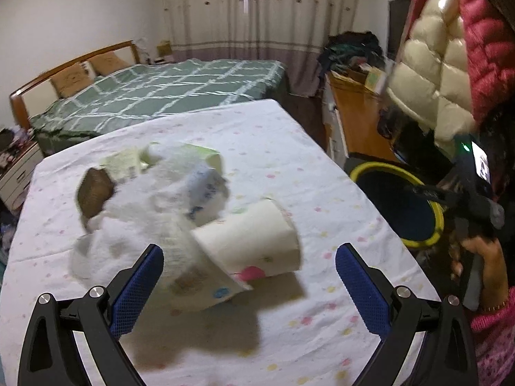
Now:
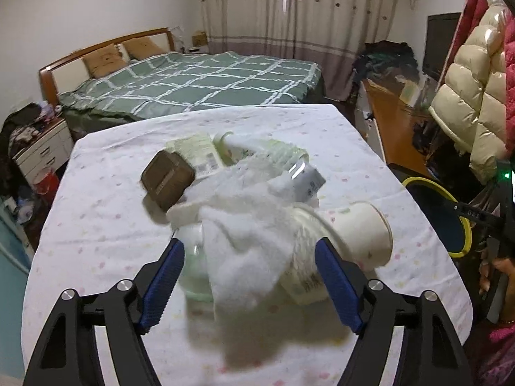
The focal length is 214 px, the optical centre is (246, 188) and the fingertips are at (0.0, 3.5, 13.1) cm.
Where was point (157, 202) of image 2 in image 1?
[87, 217]
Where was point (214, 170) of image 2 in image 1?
[131, 182]
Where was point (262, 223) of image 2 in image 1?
[138, 229]
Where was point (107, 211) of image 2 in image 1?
[54, 228]
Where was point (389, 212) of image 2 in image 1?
[322, 206]
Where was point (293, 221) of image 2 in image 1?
[160, 227]
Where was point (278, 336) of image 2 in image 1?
[180, 341]
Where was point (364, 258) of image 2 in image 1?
[261, 262]
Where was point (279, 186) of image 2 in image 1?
[171, 192]
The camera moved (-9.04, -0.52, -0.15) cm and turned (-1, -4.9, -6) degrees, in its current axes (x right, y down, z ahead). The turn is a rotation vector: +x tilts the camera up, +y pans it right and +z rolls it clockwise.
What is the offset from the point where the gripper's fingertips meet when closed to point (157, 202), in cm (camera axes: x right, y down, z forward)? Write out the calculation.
In image 1: (87, 217)
Lens distortion: too large to triangulate
Depth ≈ 25.3 cm
Right of the camera ≈ -11.3 cm
Down from the camera ≈ 1.8 cm
Offset = (right, down, depth) - fingertips = (-11.3, 1.8, 25.3) - (0.0, 3.5, 13.1) = (-11.3, -1.7, 12.2) cm
If I closed now, would that point be between the fingertips? no
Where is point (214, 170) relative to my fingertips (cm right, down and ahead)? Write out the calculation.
In image 1: (131, 182)
Lens distortion: too large to triangulate
Depth ≈ 27.9 cm
Right of the camera = (x - centre x) * depth / focal length = (214 - 246) * 27.9 / 214 = -4.2 cm
Down from the camera = (y - centre y) * depth / focal length = (170 - 188) * 27.9 / 214 = -2.3 cm
Offset = (right, down, depth) - fingertips = (-4.2, -2.3, 27.9) - (0.0, 3.5, 13.1) = (-4.2, -5.8, 14.8) cm
If I closed now, would that point be between the fingertips? no
